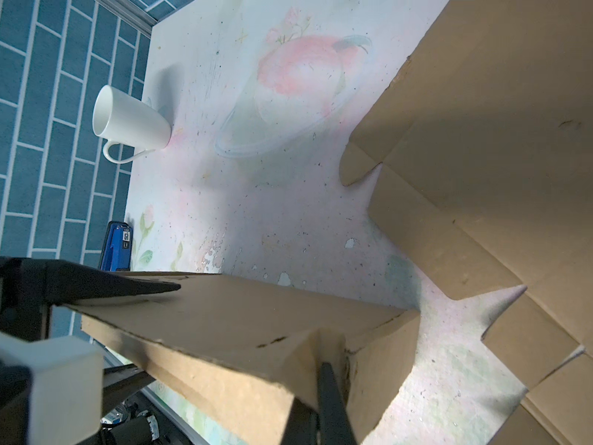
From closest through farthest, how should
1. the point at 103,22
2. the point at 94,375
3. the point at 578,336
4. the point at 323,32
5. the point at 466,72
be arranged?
the point at 94,375 < the point at 578,336 < the point at 466,72 < the point at 323,32 < the point at 103,22

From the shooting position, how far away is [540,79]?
0.635 feet

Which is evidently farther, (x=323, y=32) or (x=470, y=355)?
(x=323, y=32)

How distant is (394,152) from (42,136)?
2.234 feet

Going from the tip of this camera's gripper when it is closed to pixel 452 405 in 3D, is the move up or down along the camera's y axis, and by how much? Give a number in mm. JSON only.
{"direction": "down", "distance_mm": 93}

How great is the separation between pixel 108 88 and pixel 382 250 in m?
0.51

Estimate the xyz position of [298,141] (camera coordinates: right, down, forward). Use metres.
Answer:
(0.005, -0.099, 0.336)

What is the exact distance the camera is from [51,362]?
0.09 m

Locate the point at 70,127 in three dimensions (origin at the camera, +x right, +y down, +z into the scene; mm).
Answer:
(-477, -188, 583)

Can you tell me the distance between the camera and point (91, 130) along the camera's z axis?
0.61m

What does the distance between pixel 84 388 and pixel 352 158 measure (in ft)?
0.88

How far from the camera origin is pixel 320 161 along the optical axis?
12.25 inches

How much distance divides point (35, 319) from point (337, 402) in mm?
165

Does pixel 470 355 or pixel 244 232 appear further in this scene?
pixel 244 232

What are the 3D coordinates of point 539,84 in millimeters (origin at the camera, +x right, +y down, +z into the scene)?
(198, -105, 193)

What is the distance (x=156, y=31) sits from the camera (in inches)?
24.49

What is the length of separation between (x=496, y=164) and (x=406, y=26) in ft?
0.56

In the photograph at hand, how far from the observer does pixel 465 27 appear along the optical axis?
23.2 cm

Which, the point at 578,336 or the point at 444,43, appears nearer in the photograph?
the point at 578,336

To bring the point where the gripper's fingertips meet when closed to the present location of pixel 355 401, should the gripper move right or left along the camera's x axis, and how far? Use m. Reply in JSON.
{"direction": "right", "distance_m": 0.019}

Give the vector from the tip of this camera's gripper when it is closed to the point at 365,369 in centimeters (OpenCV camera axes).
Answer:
(2.6, 0.9, 1.9)

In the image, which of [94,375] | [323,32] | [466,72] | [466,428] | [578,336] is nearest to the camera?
[94,375]

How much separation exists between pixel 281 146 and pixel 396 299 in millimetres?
234

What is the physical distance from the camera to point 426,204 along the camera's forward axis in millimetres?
231

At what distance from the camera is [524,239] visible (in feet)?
0.61

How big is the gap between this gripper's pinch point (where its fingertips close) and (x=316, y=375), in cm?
0.9

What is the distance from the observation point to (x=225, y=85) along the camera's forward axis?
444 mm
